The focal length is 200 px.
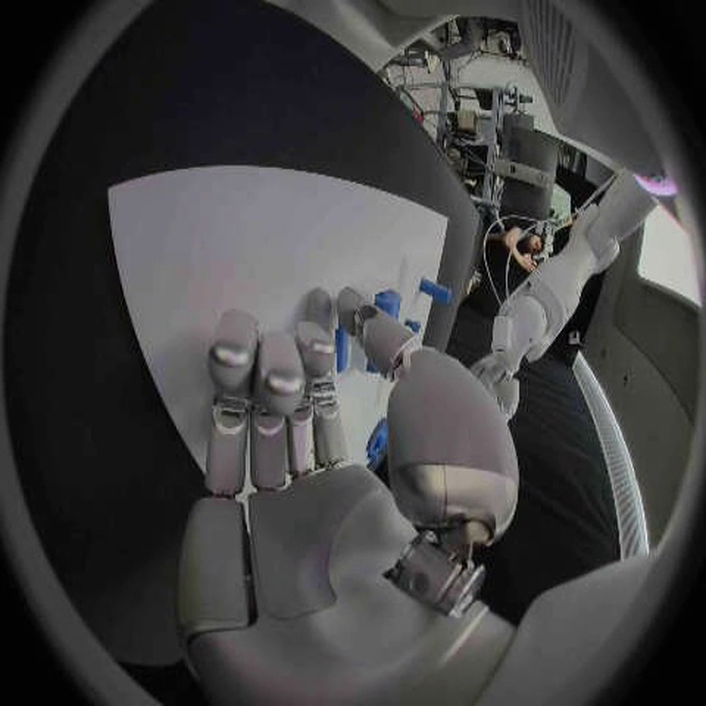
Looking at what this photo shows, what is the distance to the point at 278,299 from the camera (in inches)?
4.37

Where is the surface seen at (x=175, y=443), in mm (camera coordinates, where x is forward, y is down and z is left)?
(88, 44, 103)

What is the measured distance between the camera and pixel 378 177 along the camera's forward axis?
0.450ft

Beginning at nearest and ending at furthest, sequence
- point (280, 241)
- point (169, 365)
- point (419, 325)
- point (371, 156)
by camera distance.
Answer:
1. point (169, 365)
2. point (280, 241)
3. point (371, 156)
4. point (419, 325)

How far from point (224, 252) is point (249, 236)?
0.046 ft

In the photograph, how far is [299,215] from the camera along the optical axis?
0.332 feet

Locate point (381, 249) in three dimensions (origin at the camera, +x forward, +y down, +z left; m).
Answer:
(0.170, -0.075, -0.031)

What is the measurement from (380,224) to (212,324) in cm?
14.2

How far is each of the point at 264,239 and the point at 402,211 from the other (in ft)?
0.476

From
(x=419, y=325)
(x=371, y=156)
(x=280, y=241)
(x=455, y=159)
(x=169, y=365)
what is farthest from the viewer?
(x=455, y=159)

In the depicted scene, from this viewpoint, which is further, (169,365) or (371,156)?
(371,156)

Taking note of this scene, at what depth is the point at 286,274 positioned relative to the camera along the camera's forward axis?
10.9cm

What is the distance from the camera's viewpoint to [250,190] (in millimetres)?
76

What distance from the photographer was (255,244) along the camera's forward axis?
89mm

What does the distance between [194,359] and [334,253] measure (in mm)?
102

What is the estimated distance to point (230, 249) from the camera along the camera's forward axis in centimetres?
8.0

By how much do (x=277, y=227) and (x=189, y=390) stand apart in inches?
3.31

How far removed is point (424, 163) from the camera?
0.181 m

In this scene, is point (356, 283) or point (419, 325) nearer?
point (356, 283)

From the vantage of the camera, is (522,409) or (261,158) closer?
(261,158)

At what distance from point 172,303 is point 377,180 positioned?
0.155m

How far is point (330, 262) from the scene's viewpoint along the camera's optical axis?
131 millimetres

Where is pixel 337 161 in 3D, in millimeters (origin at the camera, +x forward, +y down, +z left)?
(105, -98, 6)
